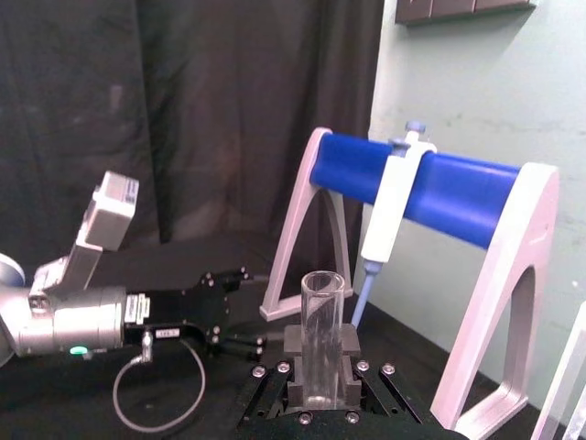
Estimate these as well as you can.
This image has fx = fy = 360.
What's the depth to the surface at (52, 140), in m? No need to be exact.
Approximately 0.60 m.
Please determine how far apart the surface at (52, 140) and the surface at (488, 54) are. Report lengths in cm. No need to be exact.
Approximately 78 cm.
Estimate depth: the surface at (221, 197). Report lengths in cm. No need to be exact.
Approximately 82 cm.
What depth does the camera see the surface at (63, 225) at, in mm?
Approximately 656 mm.
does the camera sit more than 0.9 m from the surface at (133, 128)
No.
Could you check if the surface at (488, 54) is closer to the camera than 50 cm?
No.
